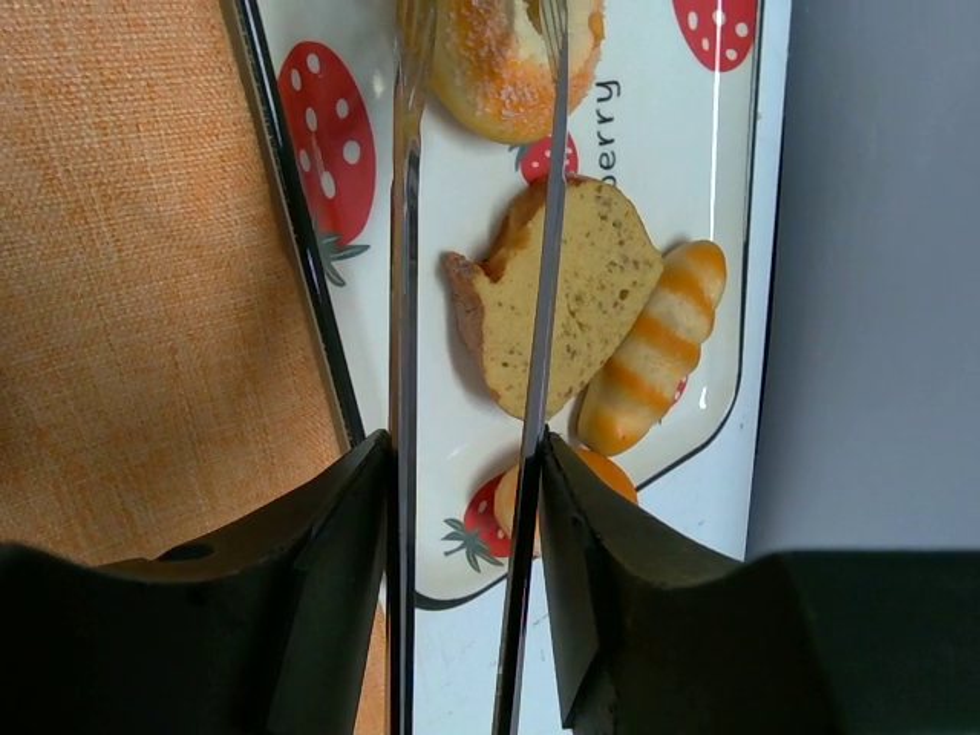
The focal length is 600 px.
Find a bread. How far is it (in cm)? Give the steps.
Location: (631, 394)
Edge pixels: (598, 450), (719, 248)
Size in pixels = sqrt((719 - 598)^2 + (450 - 248)^2) = 235 px
Actual size ≈ 12.8 cm
Depth = focal length * actual size / size in pixels = 600 * 12.8 / 235 = 32.7 cm
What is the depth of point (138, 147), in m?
0.168
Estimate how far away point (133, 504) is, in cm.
20.0
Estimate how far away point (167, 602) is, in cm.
4.6
